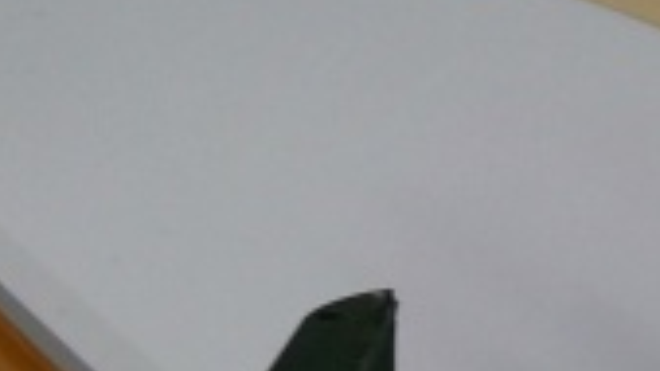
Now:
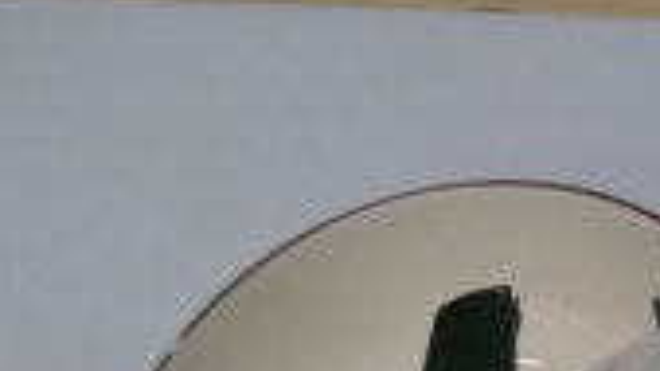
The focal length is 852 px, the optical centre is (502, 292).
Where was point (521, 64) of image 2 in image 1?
out of view
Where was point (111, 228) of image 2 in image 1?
[372, 248]
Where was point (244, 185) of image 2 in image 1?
[532, 246]
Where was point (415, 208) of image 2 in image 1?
out of view
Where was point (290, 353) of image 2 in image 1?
out of view
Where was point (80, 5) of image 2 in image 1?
out of view
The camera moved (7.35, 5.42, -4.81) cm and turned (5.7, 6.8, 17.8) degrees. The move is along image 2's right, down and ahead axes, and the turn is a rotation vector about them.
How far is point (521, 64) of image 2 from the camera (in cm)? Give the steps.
Same point in image 1: out of view, so can't triangulate
Estimated depth ≈ 33.2 cm
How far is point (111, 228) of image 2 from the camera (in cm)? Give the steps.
Same point in image 1: (372, 248)
Lens distortion: small
Corrected for the turn = (372, 248) rotated by (-5.7, -6.8, -17.8) degrees = (273, 391)
Disparity in y = 391 - 228 = 163 px
Pixels from centre = 391 - 292 = 99 px
Depth = (focal length · move down - pixels from centre · move ahead) / disparity = (852 · 5.42 - 99 · (-4.81)) / 163 = (4617.84 - (-476.19)) / 163 = 5094.03 / 163 = 31.3 cm
